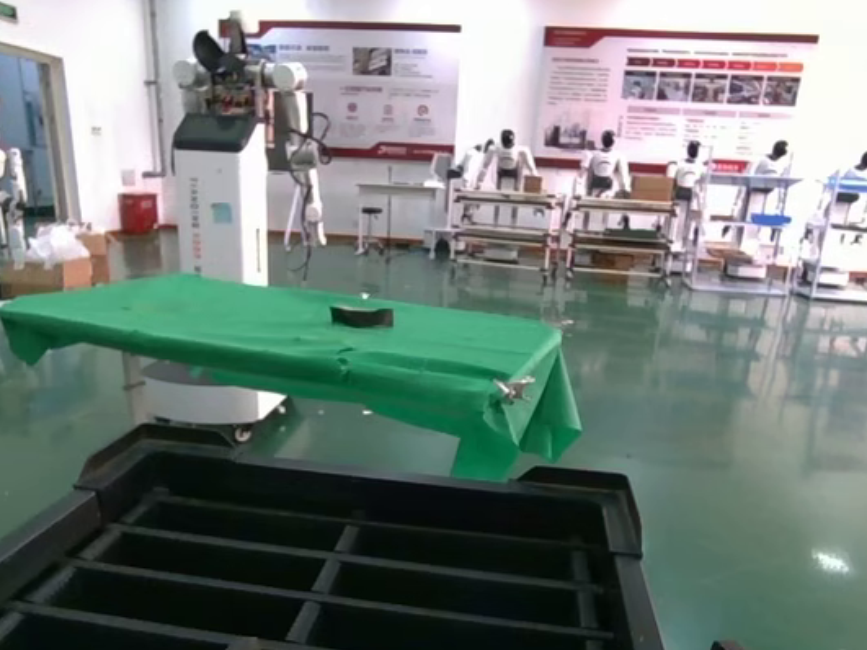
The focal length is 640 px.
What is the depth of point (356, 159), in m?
7.014
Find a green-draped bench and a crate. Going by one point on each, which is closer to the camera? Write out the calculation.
Green-draped bench: pixel (301, 345), depth ≈ 120.4 cm
Crate: pixel (351, 567), depth ≈ 36.1 cm
Compare the depths: 36.1 < 120.4
Answer: crate
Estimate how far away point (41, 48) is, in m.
5.794
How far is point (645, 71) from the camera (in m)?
6.366
